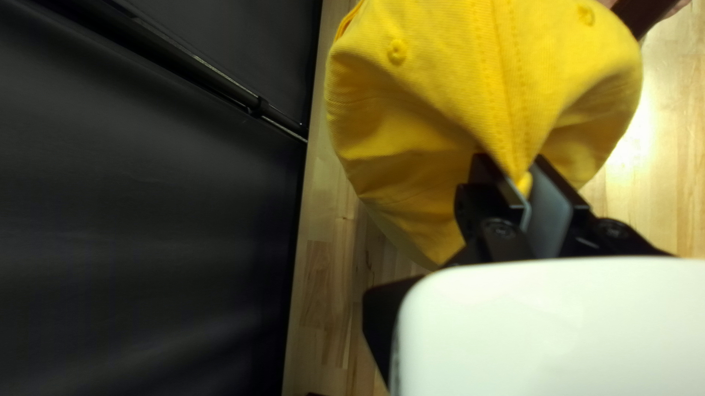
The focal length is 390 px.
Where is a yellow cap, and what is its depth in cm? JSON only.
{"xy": [468, 99], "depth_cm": 12.1}
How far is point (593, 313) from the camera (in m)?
0.067
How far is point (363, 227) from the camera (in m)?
0.660
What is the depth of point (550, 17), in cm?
12.1
